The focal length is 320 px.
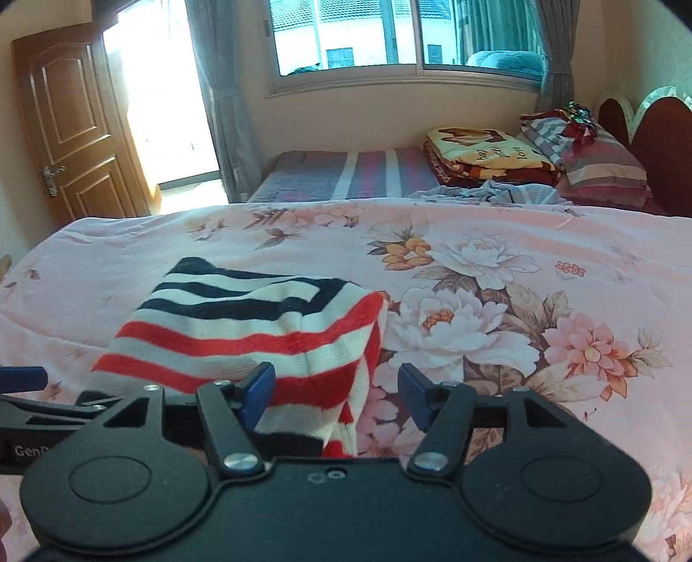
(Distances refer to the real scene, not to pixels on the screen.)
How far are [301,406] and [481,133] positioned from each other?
163.2 centimetres

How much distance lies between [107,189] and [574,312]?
238.2 cm

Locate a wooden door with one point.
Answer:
[69,126]

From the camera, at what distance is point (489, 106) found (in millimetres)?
1418

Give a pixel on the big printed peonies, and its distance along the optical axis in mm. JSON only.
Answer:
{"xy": [454, 328], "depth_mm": 259}

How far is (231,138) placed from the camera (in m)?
1.59

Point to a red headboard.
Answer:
(661, 146)

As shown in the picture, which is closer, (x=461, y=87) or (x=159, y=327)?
(x=159, y=327)

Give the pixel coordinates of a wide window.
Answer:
(389, 39)

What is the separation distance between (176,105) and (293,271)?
109.74 inches

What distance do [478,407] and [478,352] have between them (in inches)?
6.62

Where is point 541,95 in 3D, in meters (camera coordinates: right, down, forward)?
(1.122, -1.106, 1.286)

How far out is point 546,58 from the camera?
1126mm

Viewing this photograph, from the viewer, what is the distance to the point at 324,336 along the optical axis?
208mm

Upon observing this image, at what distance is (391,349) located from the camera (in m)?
0.25

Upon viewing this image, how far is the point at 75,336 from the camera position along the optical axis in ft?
0.96

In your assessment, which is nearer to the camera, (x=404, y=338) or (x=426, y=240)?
(x=404, y=338)

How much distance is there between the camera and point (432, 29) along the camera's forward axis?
1.64 meters

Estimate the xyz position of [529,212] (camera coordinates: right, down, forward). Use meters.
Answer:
(0.257, -0.111, 0.378)

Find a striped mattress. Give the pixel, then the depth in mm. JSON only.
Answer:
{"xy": [355, 172], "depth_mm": 1377}

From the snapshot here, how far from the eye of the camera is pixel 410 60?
1.44 metres

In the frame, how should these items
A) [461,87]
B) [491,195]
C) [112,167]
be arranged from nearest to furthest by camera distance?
[491,195] → [461,87] → [112,167]
